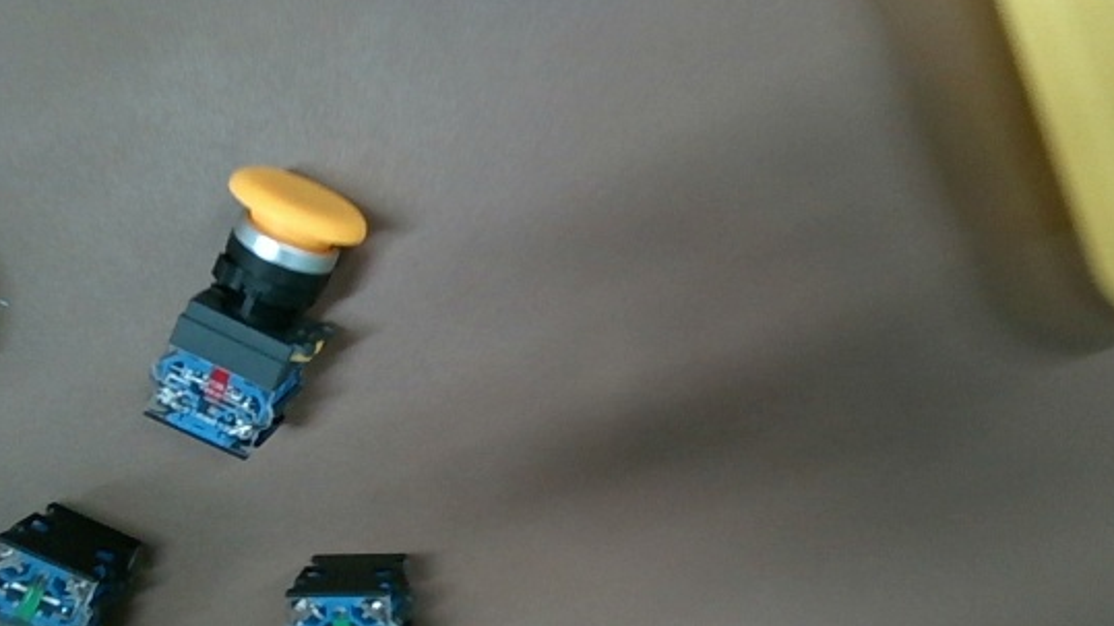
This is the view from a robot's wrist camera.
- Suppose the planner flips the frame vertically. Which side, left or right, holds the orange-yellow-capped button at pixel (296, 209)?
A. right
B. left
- B
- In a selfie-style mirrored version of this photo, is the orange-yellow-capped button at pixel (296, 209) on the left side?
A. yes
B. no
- B
